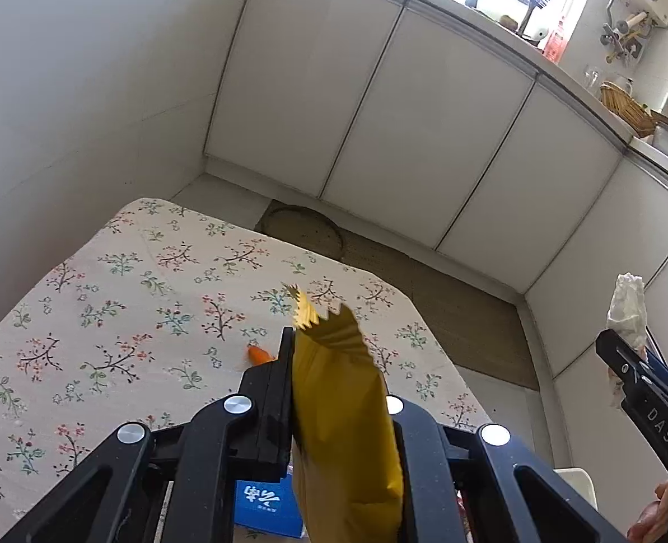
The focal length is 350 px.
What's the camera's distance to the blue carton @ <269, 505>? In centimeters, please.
21.4 cm.

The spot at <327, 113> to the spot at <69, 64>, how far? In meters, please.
0.667 m.

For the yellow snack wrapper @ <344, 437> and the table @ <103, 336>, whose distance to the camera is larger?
The table.

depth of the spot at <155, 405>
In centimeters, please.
27.0 cm.

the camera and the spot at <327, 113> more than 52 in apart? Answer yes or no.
No.

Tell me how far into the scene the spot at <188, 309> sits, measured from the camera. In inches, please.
13.9 in.

